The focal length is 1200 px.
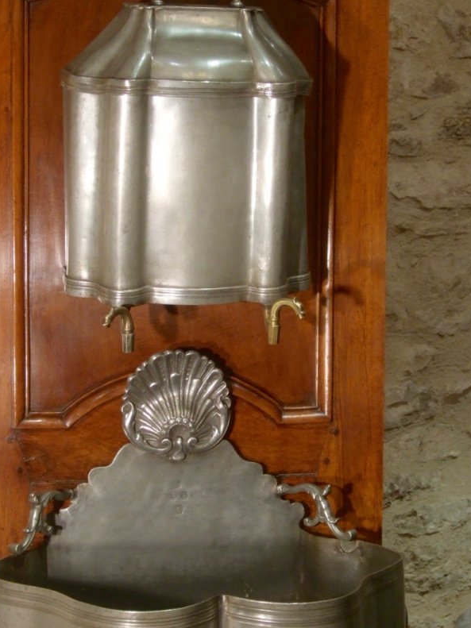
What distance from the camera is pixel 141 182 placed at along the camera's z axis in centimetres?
169

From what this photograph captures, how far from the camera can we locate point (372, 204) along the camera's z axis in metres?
1.98

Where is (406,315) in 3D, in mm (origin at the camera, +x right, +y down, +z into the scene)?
(343, 3, 2423)

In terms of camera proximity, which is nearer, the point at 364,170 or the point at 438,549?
the point at 364,170

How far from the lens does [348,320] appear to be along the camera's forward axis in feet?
6.53

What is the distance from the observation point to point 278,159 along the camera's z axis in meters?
1.72

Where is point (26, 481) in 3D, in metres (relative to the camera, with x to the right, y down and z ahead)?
(-0.33, 0.27, 1.90)

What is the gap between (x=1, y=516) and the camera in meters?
1.90

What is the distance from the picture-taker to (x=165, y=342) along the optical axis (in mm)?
1934

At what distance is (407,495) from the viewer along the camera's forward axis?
2455 mm

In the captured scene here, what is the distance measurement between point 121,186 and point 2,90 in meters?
0.30

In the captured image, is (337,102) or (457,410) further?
(457,410)

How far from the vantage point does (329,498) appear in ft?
6.59

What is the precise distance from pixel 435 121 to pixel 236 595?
104cm

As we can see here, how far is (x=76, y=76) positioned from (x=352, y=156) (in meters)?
0.50

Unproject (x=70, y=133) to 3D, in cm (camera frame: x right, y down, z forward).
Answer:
(-24, -26, 174)

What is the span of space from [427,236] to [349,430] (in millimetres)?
575

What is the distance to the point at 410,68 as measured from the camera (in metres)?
2.38

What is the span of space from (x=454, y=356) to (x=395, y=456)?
0.78 feet

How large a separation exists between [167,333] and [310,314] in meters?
0.24

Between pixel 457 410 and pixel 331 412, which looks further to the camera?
pixel 457 410
